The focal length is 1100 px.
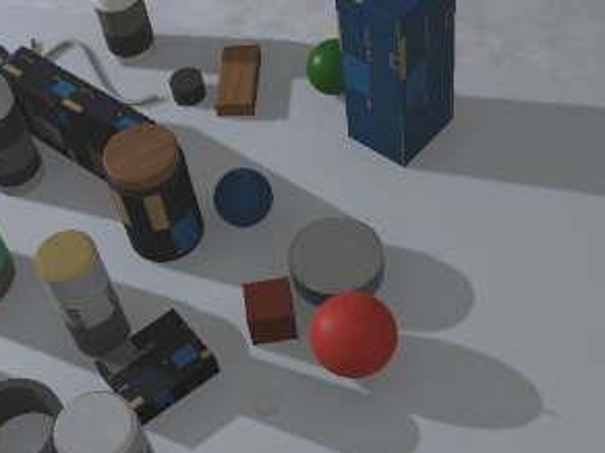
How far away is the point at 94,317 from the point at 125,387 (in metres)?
0.067

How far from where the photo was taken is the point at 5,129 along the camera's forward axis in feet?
3.450

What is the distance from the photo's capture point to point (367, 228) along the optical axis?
3.308ft

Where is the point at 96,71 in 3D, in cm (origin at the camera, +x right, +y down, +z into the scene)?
(-22.7, -17.2, 121.1)

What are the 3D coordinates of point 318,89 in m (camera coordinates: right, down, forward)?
(0.015, -0.139, 1.139)

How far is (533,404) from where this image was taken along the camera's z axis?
3.041 feet

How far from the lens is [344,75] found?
3.445 ft

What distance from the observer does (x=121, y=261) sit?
41.66 inches

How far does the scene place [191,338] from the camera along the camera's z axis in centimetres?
96.5

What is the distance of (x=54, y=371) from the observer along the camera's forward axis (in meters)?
0.990

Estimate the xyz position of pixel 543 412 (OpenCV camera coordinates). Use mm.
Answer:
(196, 153, 921)

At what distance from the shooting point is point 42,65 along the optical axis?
1098mm

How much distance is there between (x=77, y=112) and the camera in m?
1.053
